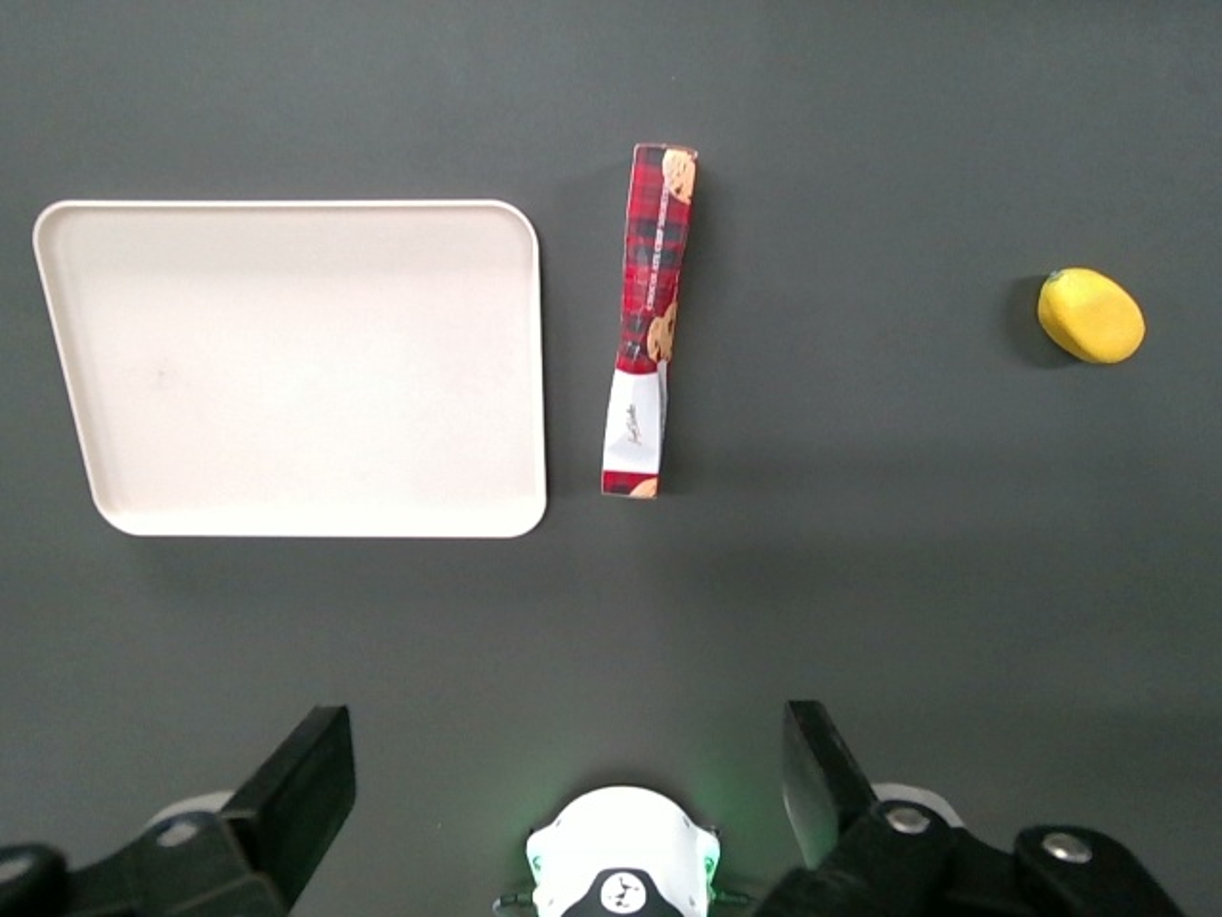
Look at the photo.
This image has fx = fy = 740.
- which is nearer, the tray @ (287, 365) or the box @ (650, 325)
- The box.
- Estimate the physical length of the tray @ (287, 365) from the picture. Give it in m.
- I'd say 0.365 metres.
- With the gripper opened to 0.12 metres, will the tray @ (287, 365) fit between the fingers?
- no
